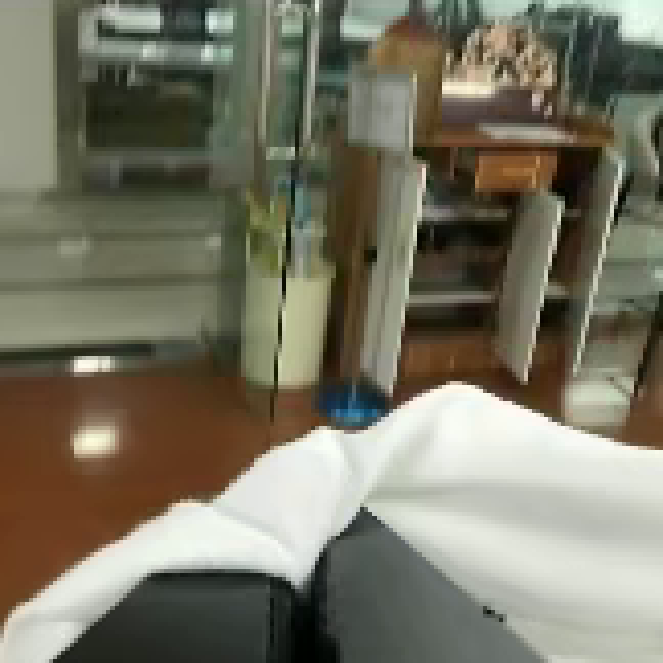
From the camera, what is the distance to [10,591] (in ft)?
5.838

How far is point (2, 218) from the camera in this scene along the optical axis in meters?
2.565

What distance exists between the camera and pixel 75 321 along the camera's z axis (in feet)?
8.939

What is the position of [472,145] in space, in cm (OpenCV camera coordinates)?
(36.5, -48.2, 256.5)

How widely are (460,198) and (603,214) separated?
42.0cm

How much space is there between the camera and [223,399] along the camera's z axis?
2.581 metres

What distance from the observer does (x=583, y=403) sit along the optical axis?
2853 millimetres

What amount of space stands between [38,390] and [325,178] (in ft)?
3.043

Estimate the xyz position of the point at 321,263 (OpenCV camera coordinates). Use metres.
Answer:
(-0.026, -0.171, 2.506)

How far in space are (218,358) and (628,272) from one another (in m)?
1.372

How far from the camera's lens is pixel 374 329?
2.531 m

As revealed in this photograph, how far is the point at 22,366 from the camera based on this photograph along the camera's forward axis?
2652 mm

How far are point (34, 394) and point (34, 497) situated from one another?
0.490 m

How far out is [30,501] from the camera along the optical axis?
206.2cm

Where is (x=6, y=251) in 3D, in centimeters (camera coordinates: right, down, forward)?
(-86.1, -21.2, 259.4)

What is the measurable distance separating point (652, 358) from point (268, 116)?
1554mm

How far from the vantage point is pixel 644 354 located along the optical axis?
311.9cm

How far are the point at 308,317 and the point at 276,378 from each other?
18.2 cm
